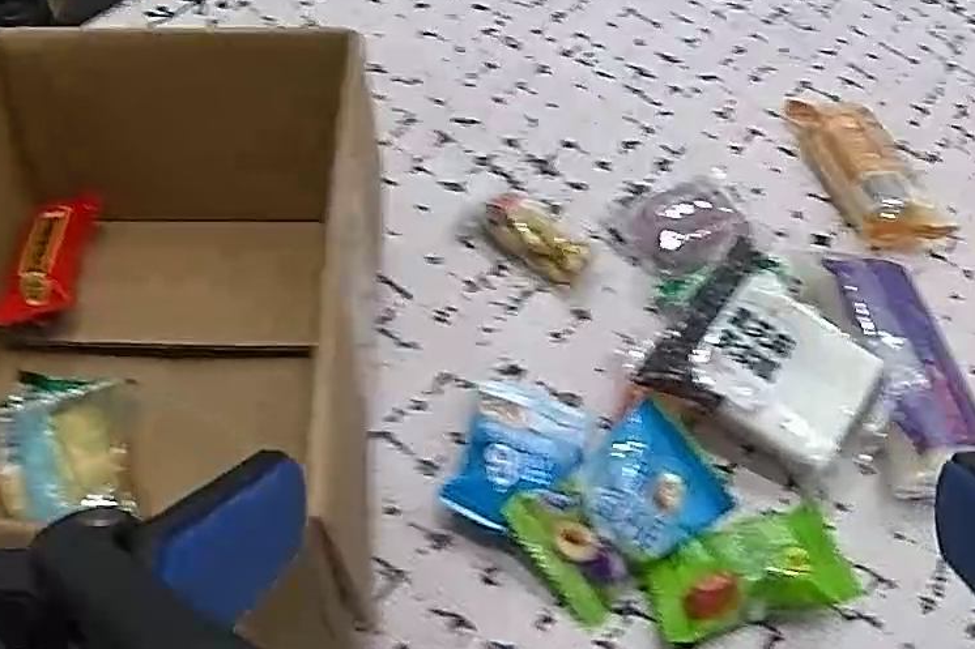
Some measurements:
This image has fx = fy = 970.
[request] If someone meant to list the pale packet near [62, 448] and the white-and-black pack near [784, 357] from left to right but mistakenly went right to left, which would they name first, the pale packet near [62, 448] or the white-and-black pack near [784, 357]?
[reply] the white-and-black pack
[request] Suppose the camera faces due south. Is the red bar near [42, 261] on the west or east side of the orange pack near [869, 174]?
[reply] east
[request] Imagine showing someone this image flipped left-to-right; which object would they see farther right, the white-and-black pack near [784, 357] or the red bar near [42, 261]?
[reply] the red bar
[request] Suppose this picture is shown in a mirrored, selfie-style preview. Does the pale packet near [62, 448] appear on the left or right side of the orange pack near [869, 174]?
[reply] right
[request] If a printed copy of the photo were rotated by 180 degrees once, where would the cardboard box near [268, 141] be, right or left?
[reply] right
